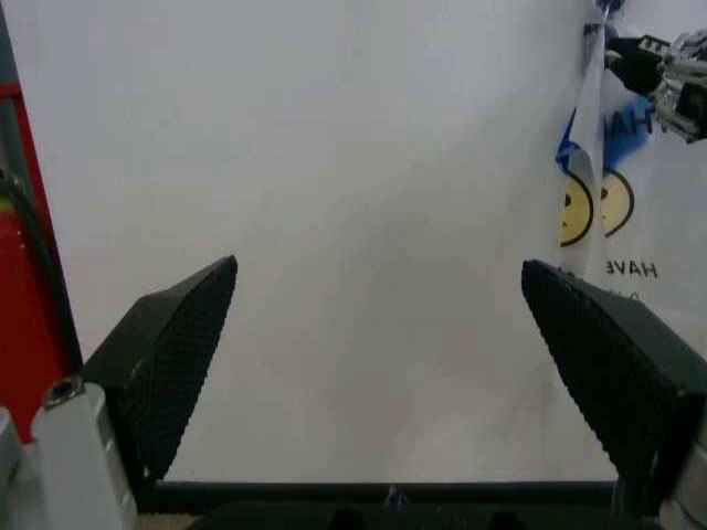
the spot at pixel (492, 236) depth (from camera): 52 centimetres
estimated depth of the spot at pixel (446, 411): 58 centimetres
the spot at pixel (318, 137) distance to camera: 50 centimetres
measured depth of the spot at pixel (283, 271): 54 centimetres
